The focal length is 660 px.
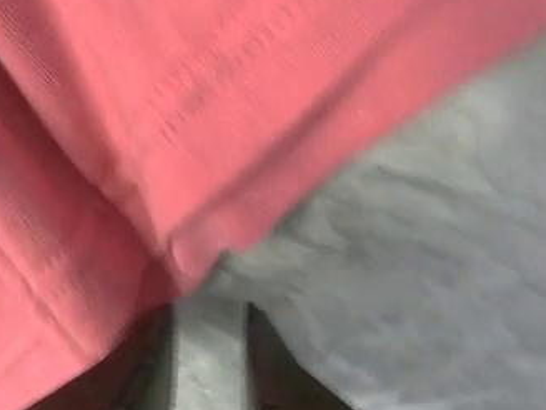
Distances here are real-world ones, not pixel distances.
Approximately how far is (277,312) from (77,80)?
68 mm

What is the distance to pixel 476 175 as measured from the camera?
0.406ft

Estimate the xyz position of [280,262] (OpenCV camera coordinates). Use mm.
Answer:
(1, 13, 143)

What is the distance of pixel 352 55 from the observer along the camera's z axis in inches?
4.42

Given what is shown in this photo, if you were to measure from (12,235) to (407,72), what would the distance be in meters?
0.087

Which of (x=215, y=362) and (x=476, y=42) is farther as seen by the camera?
(x=215, y=362)

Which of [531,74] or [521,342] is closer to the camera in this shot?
[531,74]

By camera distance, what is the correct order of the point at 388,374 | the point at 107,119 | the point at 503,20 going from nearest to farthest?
the point at 503,20, the point at 107,119, the point at 388,374

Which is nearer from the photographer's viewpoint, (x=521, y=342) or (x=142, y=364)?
(x=142, y=364)

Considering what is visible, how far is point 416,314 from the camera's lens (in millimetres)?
144

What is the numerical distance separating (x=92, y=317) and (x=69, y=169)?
3.4cm

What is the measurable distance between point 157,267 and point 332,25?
6.6 cm

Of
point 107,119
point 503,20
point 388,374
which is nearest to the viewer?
point 503,20

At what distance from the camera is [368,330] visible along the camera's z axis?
0.149 meters

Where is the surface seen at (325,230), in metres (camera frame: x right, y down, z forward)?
(0.011, 0.005, 0.136)

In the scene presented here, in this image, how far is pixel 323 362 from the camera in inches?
6.20

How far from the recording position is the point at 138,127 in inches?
4.90

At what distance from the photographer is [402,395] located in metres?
0.159

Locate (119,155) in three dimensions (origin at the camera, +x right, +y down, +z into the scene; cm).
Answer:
(-3.1, -1.0, 13.1)

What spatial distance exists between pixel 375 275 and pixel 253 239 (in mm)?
27

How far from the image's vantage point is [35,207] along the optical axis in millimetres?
134

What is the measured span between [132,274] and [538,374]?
0.093 m

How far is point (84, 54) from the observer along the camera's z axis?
121 millimetres
